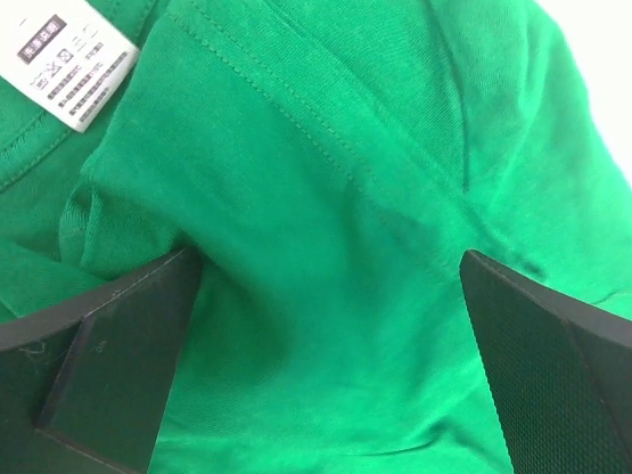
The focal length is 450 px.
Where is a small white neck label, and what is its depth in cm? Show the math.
Location: (67, 58)
Edge pixels: (28, 97), (96, 11)
Size in pixels = sqrt((96 - 28)^2 + (97 - 11)^2) = 110 px
Real size ≈ 3.1 cm
Distance from the camera = focal length * real size / size in pixels = 450 * 3.1 / 110 = 12.7 cm
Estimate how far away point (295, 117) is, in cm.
13.4
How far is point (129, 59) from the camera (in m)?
0.130
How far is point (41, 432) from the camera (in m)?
0.071
